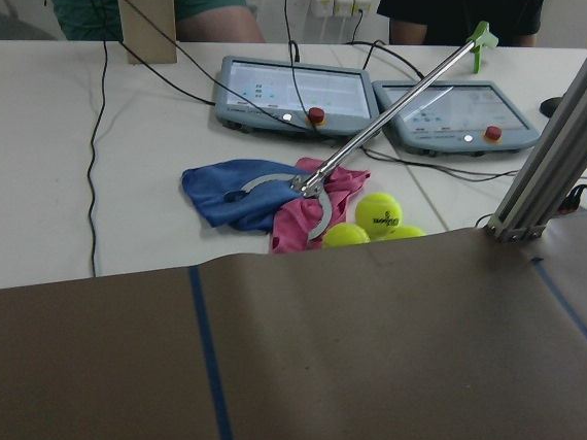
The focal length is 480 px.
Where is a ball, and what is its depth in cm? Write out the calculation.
Location: (377, 209)
Opposite edges: (367, 196), (388, 231)
Size in the image = √((388 - 367)² + (231 - 196)²) = 41 px
True size ≈ 6.2 cm
Distance = focal length · true size / size in the image = 480 · 6.2 / 41 = 72.6 cm
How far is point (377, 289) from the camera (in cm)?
51.6
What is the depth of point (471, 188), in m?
0.84
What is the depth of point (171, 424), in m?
0.39
